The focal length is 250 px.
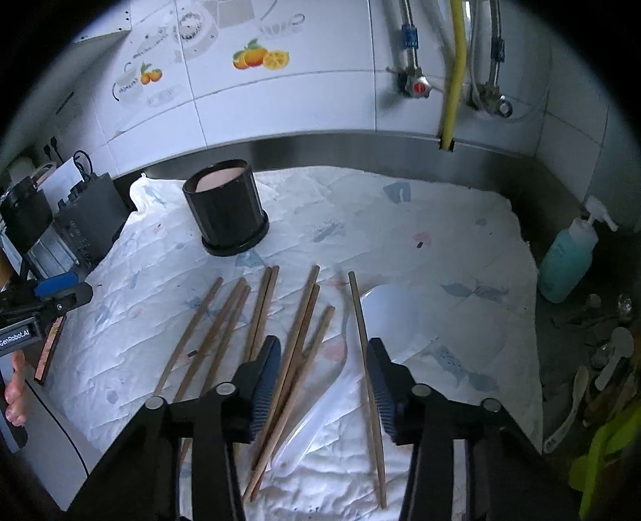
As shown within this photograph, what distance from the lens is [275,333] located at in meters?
0.25

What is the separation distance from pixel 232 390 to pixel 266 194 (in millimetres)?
419

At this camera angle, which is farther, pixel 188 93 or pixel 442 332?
pixel 188 93

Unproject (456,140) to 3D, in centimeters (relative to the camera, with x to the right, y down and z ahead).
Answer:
(22.6, -22.8, 32.3)

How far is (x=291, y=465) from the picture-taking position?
0.527 ft

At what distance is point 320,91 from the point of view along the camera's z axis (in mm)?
319

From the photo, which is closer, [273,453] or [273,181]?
[273,453]

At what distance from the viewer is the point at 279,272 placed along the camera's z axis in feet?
1.02

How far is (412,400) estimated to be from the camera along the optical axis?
70mm

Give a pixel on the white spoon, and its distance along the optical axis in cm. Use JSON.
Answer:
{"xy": [384, 320], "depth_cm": 25.1}

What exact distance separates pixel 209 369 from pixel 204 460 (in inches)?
8.28

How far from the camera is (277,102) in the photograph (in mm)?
339

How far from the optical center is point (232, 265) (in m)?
0.33

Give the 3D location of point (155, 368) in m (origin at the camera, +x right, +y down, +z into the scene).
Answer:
(-0.197, 0.110, 0.228)

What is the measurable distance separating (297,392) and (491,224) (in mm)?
362

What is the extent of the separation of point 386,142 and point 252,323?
0.34m

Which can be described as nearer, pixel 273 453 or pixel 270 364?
pixel 270 364

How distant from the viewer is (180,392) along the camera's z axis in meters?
0.21
